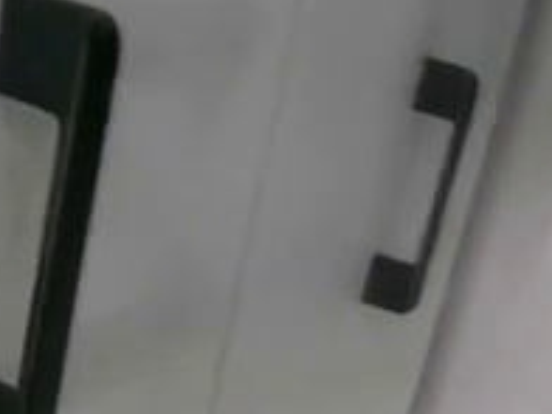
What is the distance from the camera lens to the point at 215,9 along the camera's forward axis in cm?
21.3

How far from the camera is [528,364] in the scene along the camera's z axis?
541 mm

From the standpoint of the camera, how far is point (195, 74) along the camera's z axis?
0.216 metres

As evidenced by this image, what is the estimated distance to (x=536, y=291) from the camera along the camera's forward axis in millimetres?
538

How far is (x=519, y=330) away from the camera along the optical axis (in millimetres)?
542

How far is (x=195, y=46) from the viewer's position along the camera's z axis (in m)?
0.211

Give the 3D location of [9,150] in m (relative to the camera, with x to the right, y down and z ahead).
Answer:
(-0.047, -0.010, 0.167)

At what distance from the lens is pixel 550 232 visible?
0.534 m

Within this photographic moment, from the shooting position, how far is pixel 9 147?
0.167 m

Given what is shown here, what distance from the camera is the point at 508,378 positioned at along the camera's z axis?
546mm
